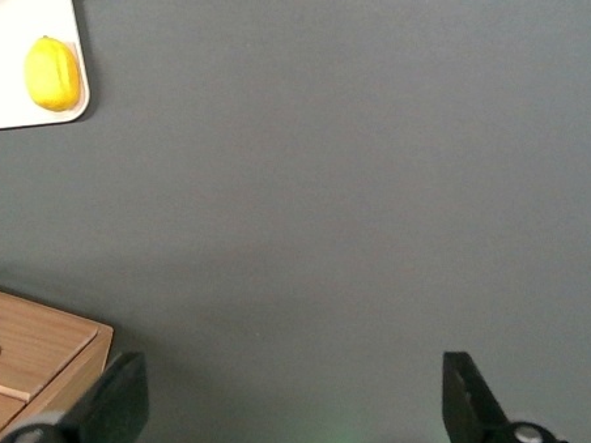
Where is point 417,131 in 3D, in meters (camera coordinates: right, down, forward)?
(0.146, -0.108, 0.592)

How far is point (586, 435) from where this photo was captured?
2.290 feet

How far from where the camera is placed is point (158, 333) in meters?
0.68

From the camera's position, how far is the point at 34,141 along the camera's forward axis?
2.030 ft

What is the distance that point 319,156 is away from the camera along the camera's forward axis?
607 millimetres

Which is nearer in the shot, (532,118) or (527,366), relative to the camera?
(532,118)

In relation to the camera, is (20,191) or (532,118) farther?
(20,191)

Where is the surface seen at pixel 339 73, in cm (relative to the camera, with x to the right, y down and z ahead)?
(5.1, -17.3, 57.8)

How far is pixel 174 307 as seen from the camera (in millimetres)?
671

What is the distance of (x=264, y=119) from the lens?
59.8 centimetres

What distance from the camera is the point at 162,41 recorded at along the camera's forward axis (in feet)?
1.90

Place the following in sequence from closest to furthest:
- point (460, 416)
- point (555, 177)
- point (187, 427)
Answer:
point (460, 416) → point (555, 177) → point (187, 427)

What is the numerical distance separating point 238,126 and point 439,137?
242mm

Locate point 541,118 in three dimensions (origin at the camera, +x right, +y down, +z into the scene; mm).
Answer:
(295, -124, 581)

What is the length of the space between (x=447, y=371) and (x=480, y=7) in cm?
53.2

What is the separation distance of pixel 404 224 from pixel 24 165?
1.556 feet

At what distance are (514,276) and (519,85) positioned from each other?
0.24 meters

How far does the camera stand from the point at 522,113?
1.904 ft

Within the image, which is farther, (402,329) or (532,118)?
(402,329)

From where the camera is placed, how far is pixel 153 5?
568 mm

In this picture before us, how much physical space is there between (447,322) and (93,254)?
0.47 meters

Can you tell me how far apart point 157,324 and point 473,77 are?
50.5cm

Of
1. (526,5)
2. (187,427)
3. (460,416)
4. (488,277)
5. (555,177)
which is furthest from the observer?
(187,427)
